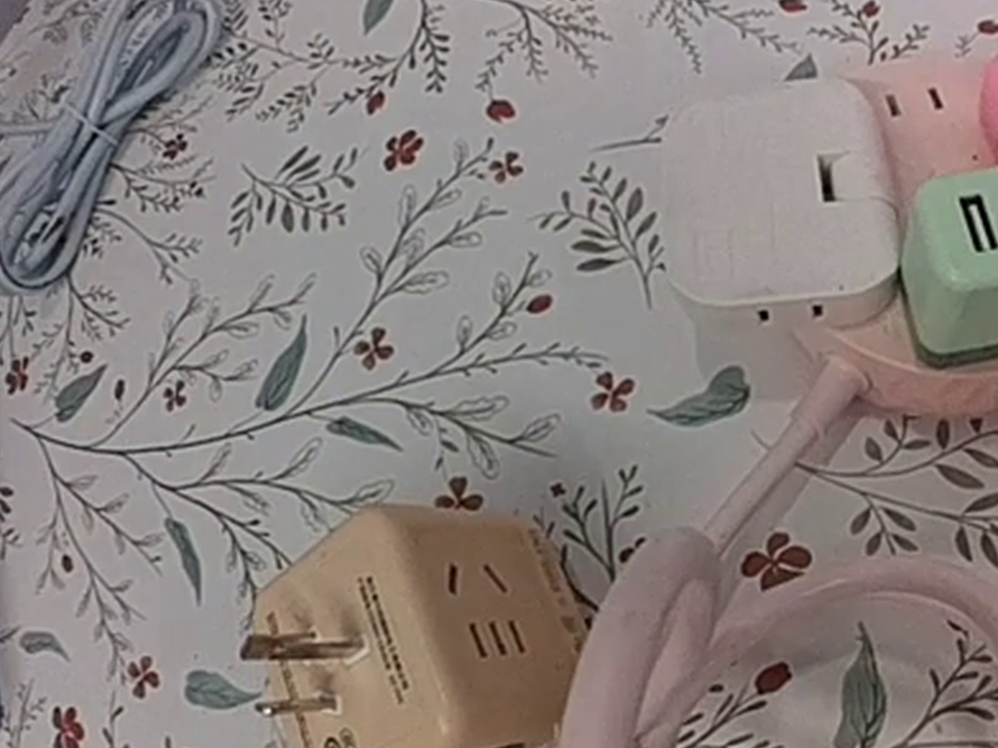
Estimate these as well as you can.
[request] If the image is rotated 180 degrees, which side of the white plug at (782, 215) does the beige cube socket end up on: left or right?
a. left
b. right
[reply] b
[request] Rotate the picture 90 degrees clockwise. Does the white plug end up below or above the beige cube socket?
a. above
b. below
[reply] b
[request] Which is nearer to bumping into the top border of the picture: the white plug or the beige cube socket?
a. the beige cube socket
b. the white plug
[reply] b
